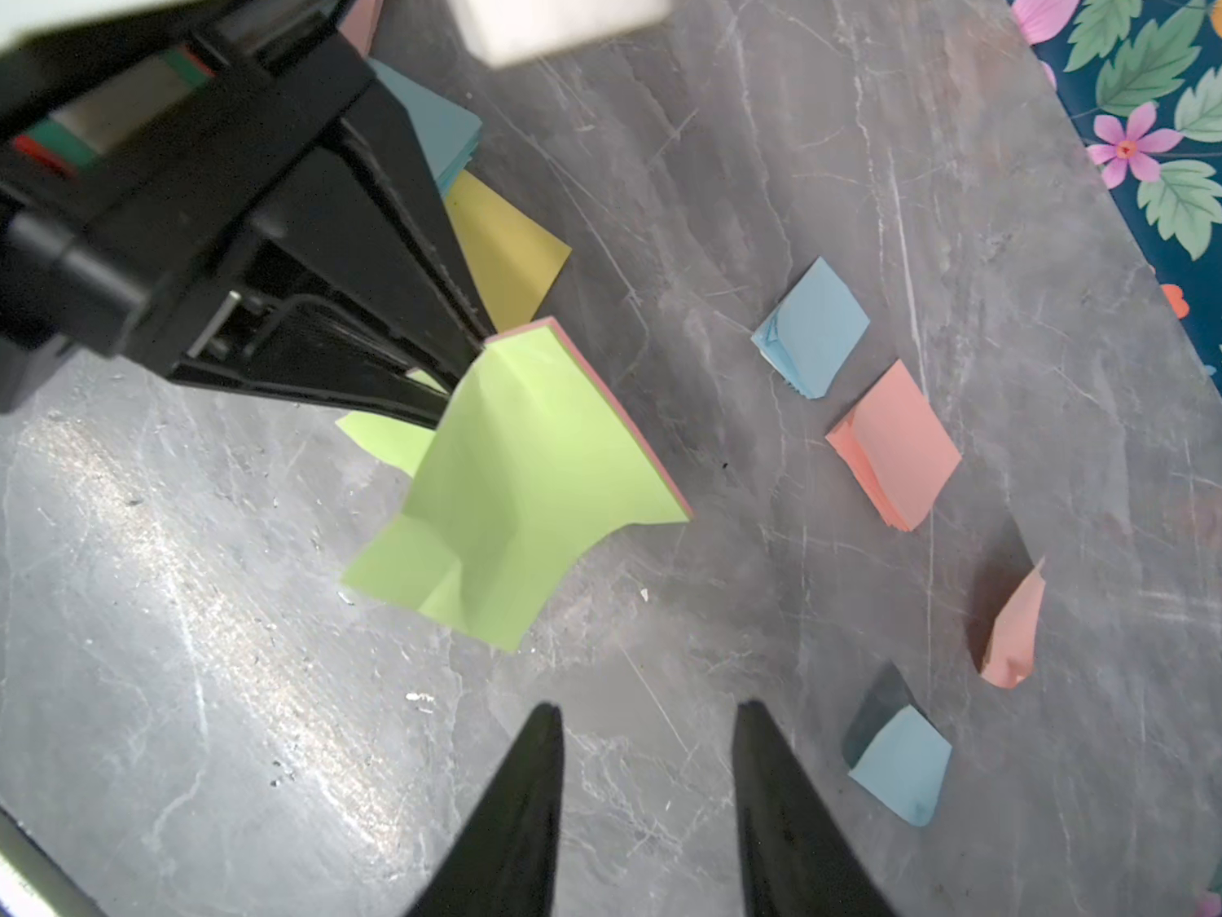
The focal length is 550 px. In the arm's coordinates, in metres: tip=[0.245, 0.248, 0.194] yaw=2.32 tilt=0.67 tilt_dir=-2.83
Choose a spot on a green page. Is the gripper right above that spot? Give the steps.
Green page: at (540, 469)
Going straight down, the gripper lands at: (517, 585)
Error right in the picture ≈ -0.009 m, ignoring height (the point only appears right of the landing spot because of the viewpoint)
Error up in the picture ≈ 0.046 m
Picture right, in the arm's axes = (cos(yaw), sin(yaw)) = (cos(2.32), sin(2.32)) = (-0.681, 0.732)
Picture up, in the arm's axes = (-sin(yaw), cos(yaw)) = (-0.732, -0.681)
Move = error right * picture right + error up * picture up = -0.009 * (-0.681, 0.732) + 0.046 * (-0.732, -0.681) = (-0.028, -0.038) m
New position = tip + move = (0.245, 0.248) + (-0.028, -0.038) = (0.217, 0.210) m
Length of the move = sqrt((-0.028)^2 + (-0.038)^2) = 0.047 m
Lined up (within 0.02 m)? 0.047 >= 0.02, so no
